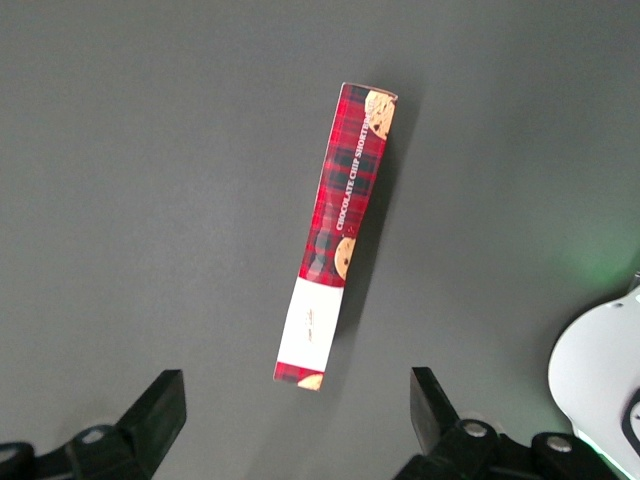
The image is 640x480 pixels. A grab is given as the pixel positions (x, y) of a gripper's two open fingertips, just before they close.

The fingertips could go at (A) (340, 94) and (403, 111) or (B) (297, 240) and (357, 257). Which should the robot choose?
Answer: B

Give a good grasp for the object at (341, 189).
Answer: [[294, 234], [363, 250]]

